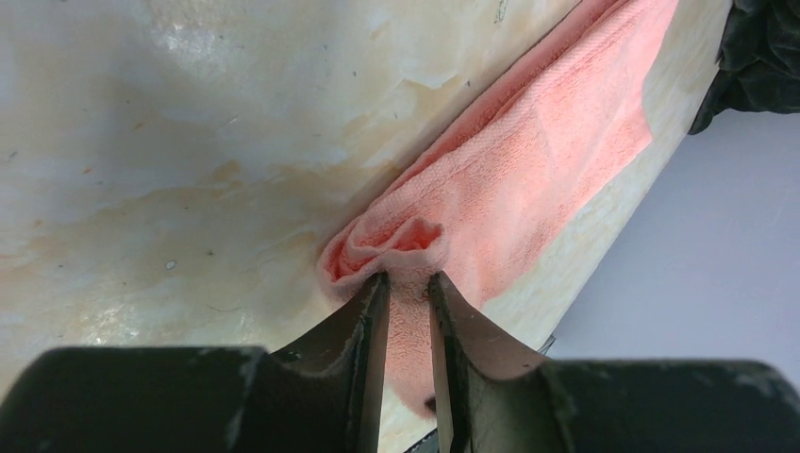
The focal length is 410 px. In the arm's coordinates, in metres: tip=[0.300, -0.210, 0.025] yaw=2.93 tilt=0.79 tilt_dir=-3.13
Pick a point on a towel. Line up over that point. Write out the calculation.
Towel: pixel (478, 205)
Spot straight below the gripper: (406, 279)
Gap right in the picture ≈ 0.048 m
Gap up in the picture ≈ 0.005 m
Picture right, in the arm's axes = (cos(yaw), sin(yaw)) = (cos(2.93), sin(2.93)) = (-0.978, 0.210)
Picture up, in the arm's axes = (-sin(yaw), cos(yaw)) = (-0.210, -0.978)
Move = gap right * picture right + gap up * picture up = 0.048 * (-0.978, 0.210) + 0.005 * (-0.210, -0.978) = (-0.048, 0.005) m
Goal = tip + move = (0.300, -0.210) + (-0.048, 0.005) = (0.252, -0.205) m
Distance to move = sqrt((-0.048)^2 + 0.005^2) = 0.048 m
Lined up already (within 0.02 m)? 0.048 >= 0.02, so no
